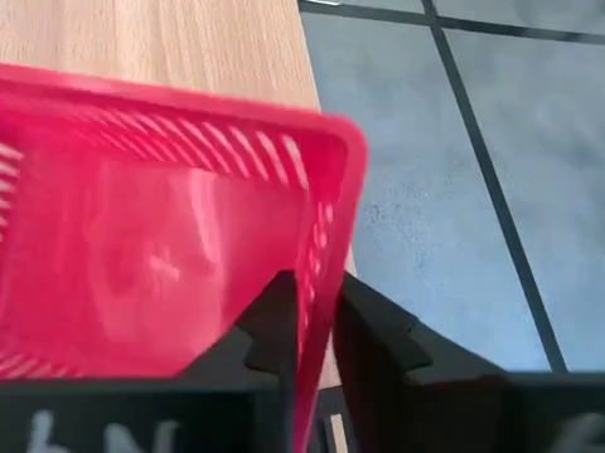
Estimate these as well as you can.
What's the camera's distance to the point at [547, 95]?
About 2017 millimeters
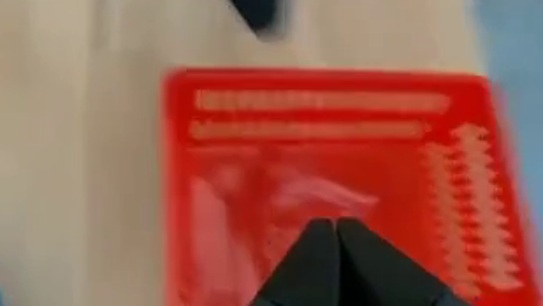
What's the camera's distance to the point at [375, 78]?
About 269 millimeters
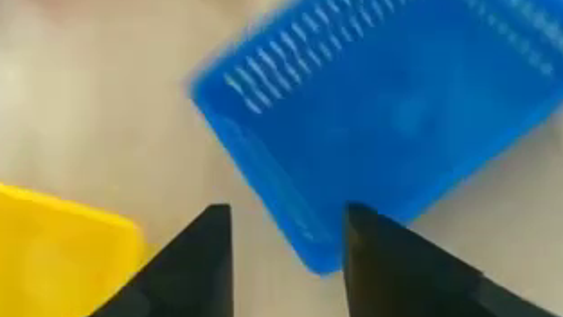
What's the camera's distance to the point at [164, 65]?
About 360 millimeters
